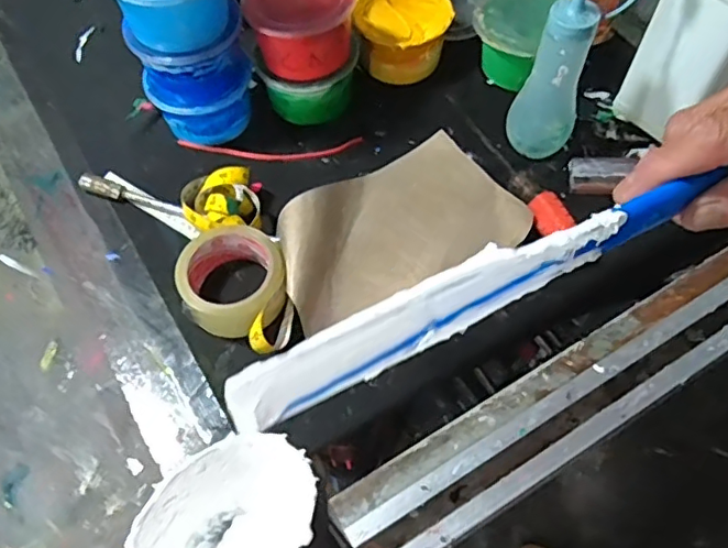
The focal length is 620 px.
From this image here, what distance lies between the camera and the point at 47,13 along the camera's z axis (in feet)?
2.71

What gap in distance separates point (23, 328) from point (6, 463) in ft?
0.43

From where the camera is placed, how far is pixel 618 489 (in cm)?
131.2

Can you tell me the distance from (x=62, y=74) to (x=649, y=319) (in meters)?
0.73

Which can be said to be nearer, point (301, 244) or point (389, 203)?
point (301, 244)

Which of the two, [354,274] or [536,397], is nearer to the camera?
[536,397]

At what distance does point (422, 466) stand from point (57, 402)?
12.98 inches

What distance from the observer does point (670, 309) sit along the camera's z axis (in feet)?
1.95

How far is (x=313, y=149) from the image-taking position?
27.43 inches

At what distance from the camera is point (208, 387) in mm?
553

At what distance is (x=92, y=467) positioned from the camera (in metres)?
0.52

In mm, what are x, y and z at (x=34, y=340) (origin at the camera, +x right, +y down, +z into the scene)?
(-315, 64, 582)

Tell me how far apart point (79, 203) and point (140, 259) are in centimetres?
10.9

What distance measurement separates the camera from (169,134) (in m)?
0.71

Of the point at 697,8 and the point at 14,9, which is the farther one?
the point at 14,9

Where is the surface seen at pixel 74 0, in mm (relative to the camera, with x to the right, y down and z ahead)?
(-404, -381, 845)

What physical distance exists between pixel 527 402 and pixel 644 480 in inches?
37.48

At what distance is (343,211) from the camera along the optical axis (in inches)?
24.56

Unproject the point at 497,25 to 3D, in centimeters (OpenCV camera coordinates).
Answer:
(14.9, -27.7, 69.5)

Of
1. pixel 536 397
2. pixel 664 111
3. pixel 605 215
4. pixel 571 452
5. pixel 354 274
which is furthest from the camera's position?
pixel 664 111

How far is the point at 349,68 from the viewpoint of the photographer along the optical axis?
67.4 cm

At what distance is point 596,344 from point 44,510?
50.0 centimetres

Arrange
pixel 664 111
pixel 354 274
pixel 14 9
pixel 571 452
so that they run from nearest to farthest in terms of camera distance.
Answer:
1. pixel 571 452
2. pixel 354 274
3. pixel 664 111
4. pixel 14 9
